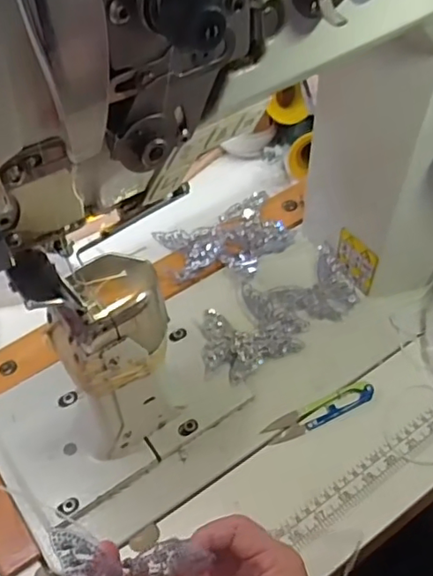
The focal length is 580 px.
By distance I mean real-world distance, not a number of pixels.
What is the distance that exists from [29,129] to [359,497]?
0.360m

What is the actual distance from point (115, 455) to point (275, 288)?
0.709 feet

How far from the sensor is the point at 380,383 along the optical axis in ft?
1.689

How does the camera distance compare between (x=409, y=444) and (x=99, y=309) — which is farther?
(x=409, y=444)

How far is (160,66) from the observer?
235mm

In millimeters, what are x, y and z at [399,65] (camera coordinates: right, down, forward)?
(126, -152, 407)

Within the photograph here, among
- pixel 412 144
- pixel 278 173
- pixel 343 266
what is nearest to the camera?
pixel 412 144

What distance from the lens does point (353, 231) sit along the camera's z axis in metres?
0.543

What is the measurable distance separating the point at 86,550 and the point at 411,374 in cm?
33.0

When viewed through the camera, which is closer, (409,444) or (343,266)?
(409,444)

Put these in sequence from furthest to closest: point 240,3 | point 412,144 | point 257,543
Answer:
point 412,144 → point 257,543 → point 240,3

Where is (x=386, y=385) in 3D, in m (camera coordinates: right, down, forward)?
(0.154, 0.088, 0.514)

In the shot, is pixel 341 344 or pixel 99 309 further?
pixel 341 344

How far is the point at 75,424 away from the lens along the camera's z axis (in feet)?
1.622

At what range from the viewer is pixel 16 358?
1.798ft

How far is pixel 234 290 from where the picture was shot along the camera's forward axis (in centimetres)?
58.3

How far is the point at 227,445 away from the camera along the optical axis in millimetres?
482

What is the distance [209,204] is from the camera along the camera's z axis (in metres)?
0.716

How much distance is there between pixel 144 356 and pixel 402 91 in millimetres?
258

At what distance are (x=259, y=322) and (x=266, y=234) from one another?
4.23 inches

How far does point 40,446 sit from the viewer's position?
1.595 ft

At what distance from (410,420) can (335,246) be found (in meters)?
0.187

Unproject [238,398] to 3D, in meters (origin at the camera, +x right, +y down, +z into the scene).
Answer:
(0.020, 0.098, 0.507)
